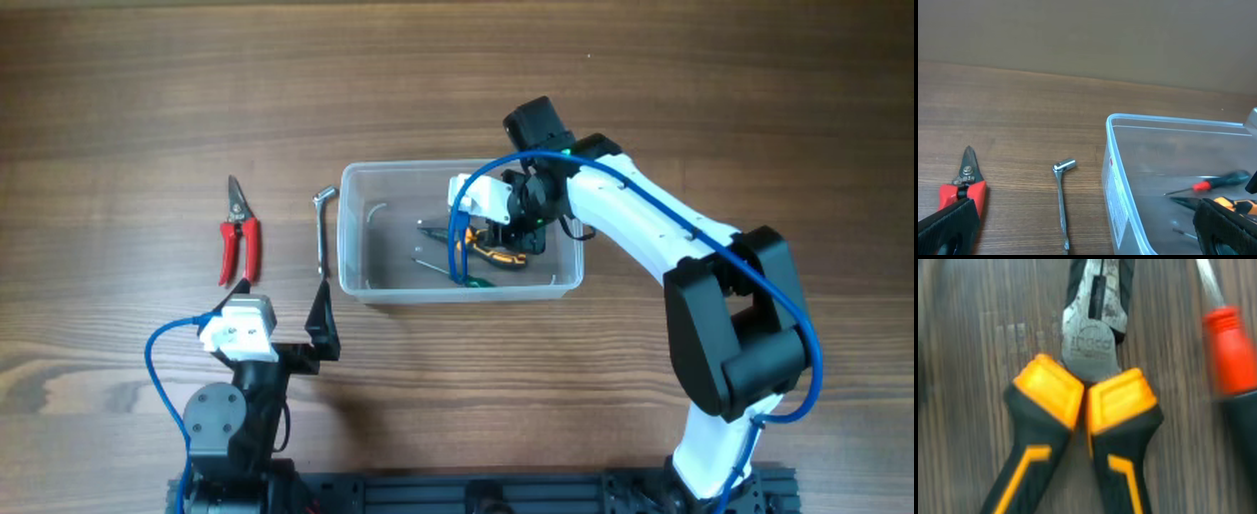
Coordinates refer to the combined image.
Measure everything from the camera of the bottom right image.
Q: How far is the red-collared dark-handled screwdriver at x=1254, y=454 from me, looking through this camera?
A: 0.127 metres
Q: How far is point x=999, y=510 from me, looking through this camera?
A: 0.110 metres
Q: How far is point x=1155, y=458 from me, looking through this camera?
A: 0.134 metres
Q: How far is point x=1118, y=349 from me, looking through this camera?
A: 0.133 metres
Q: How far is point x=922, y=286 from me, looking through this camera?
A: 0.136 metres
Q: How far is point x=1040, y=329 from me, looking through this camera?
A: 0.135 metres
